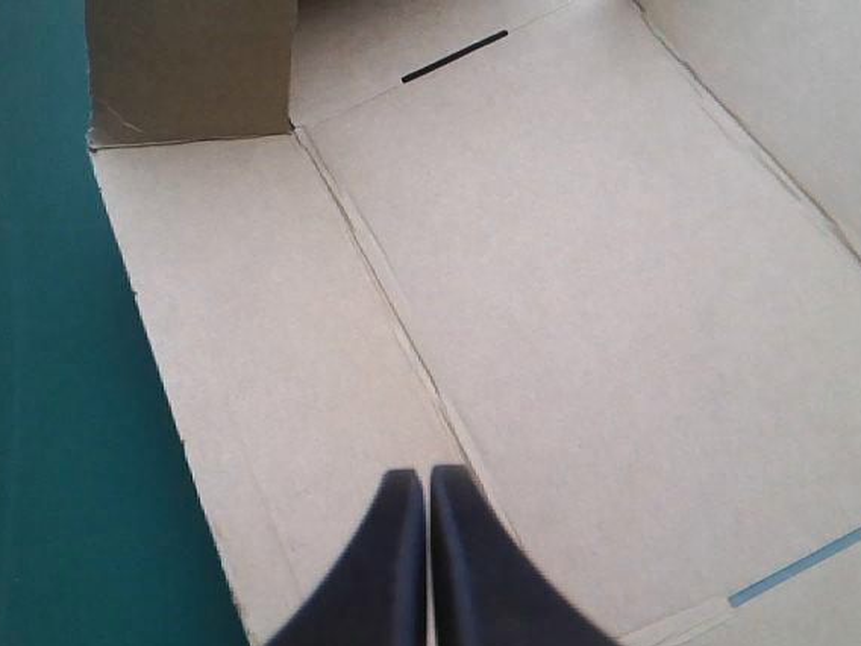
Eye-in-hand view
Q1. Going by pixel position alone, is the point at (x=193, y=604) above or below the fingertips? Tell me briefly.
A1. In the picture, the point at (x=193, y=604) is below the fingertips.

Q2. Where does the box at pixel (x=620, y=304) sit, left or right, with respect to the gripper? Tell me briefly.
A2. Right, judging by the image.

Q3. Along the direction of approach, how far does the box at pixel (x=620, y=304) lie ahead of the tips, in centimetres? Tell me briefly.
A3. Estimated 19.0 cm.

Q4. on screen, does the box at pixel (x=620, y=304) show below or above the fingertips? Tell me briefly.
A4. In the photo, the box at pixel (x=620, y=304) is above the fingertips.

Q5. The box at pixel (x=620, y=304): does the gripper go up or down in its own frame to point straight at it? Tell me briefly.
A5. It's down in the gripper's frame.

